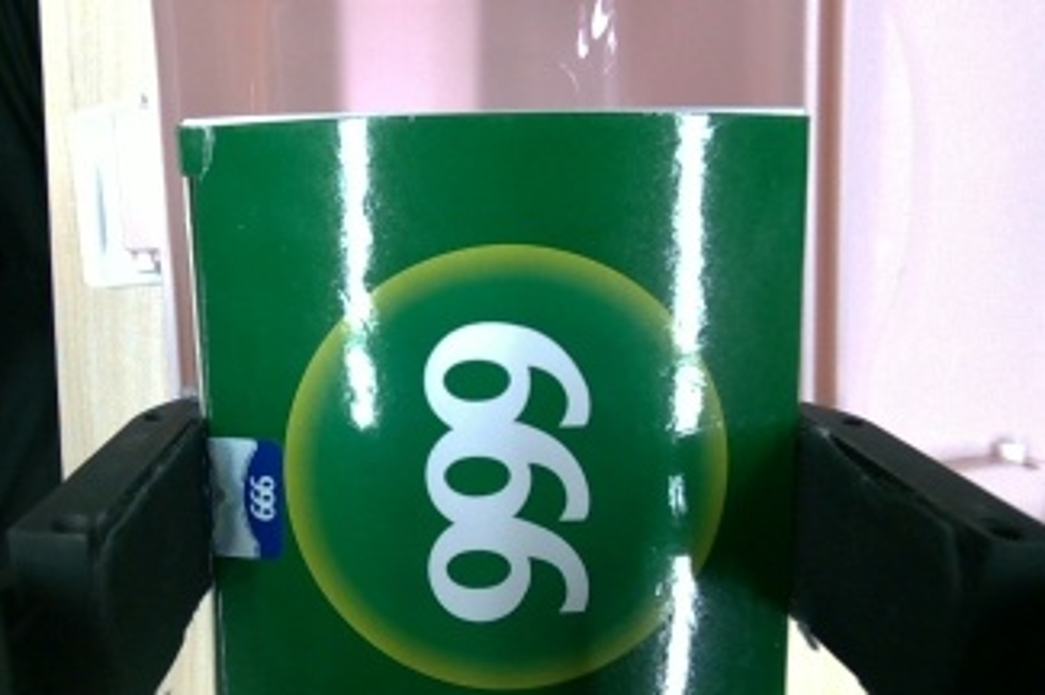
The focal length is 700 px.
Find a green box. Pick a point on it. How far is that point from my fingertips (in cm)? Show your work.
Where the fingertips would meet: at (481, 439), depth ≈ 11.2 cm
Green box: at (499, 281), depth ≈ 7.9 cm
Ahead = object depth − fingertip depth = 7.9 − 11.2 = -3.3 cm
Right of the fingertips ≈ -0.1 cm
Down from the fingertips ≈ -2.0 cm
Distance = √(ahead² + right² + down²) = √((-3.3)² + (-0.1)² + (-2.0)²) = 3.9 cm
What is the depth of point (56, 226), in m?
0.276
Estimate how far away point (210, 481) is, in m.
0.088
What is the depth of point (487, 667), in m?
0.087
